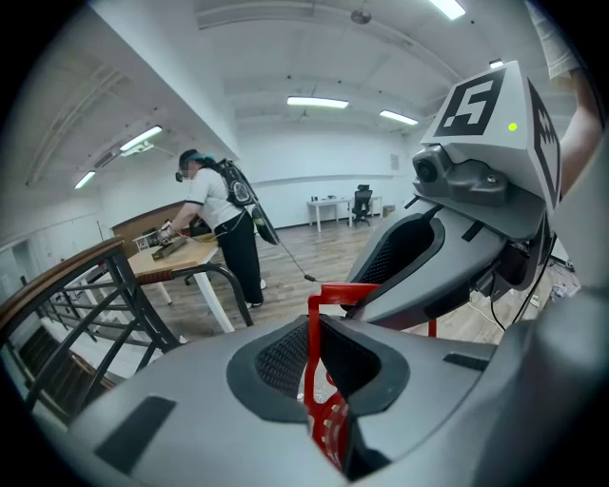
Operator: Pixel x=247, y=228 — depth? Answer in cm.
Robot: The camera is 112.5cm from pixel x=247, y=228.
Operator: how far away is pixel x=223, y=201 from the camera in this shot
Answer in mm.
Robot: I'd say 954mm.
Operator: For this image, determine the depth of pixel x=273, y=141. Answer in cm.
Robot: Somewhere near 332.3cm.
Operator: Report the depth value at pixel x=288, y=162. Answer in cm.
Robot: Roughly 364.2cm.
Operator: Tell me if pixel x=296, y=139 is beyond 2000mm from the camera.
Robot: yes
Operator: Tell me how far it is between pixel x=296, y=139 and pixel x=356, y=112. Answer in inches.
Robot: Estimated: 72.1in.
